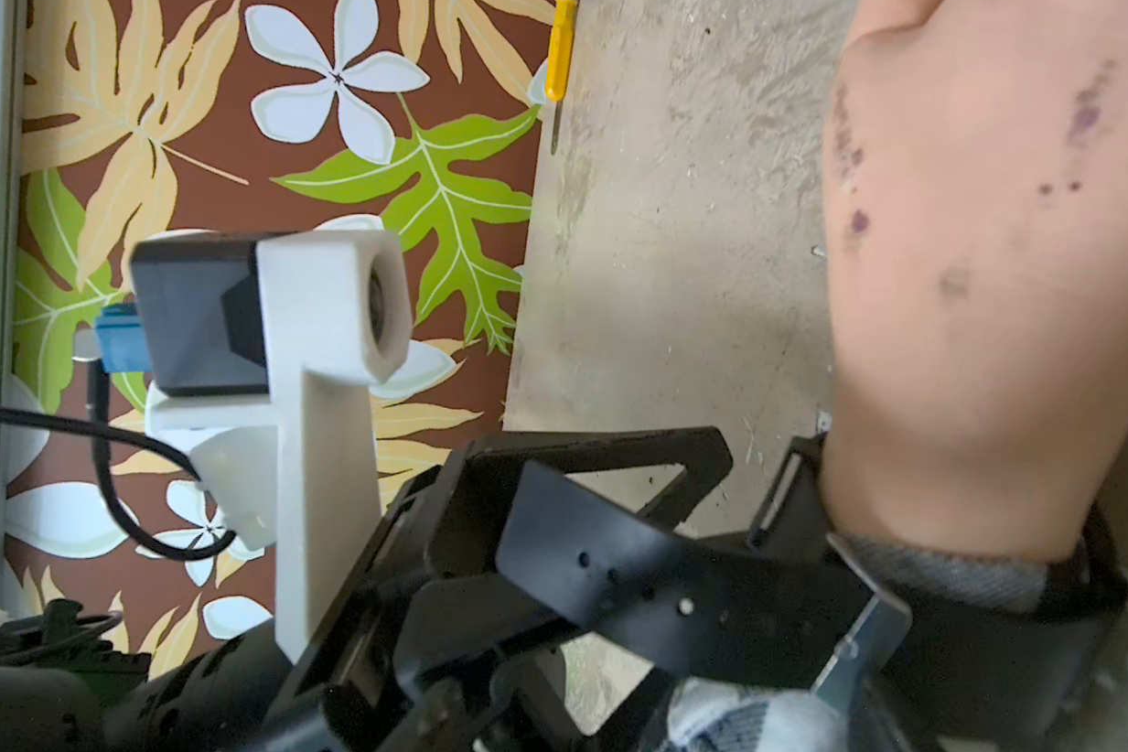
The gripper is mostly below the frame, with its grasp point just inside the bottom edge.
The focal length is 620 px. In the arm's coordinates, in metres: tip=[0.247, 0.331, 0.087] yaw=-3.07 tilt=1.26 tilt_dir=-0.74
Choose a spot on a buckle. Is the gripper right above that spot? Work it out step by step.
Buckle: at (864, 642)
Where the gripper would land: (756, 705)
Error right in the picture ≈ 0.019 m
Error up in the picture ≈ 0.010 m
Picture right, in the arm's axes = (cos(yaw), sin(yaw)) = (cos(-3.07), sin(-3.07)) = (-0.997, -0.072)
Picture up, in the arm's axes = (-sin(yaw), cos(yaw)) = (0.072, -0.997)
Move = error right * picture right + error up * picture up = 0.019 * (-0.997, -0.072) + 0.010 * (0.072, -0.997) = (-0.018, -0.011) m
Target = tip + move = (0.247, 0.331) + (-0.018, -0.011) = (0.229, 0.320) m
Distance to move = sqrt((-0.018)^2 + (-0.011)^2) = 0.021 m
Lined up (within 0.02 m)? 0.021 >= 0.02, so no
